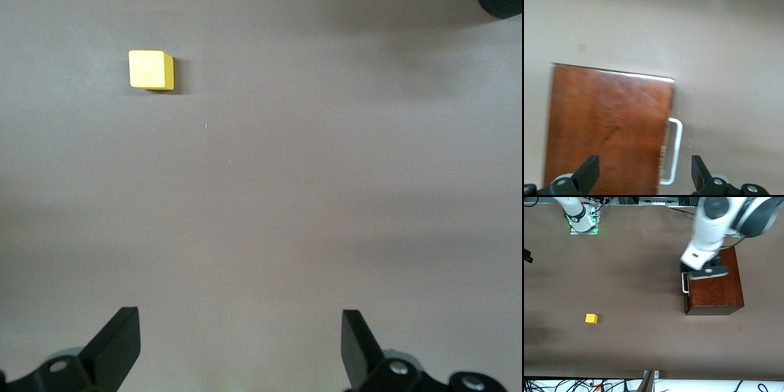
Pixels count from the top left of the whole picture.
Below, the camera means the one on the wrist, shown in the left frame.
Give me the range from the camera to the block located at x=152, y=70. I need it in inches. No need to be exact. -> 19 in, roughly.
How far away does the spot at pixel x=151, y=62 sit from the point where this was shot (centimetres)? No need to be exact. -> Around 48 cm.
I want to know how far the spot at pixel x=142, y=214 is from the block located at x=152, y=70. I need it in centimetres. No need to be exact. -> I get 24 cm.
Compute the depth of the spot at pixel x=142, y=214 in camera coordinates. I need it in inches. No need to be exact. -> Looks like 23 in.
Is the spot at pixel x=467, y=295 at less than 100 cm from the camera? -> Yep
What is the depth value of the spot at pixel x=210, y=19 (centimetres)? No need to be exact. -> It's 51 cm away.
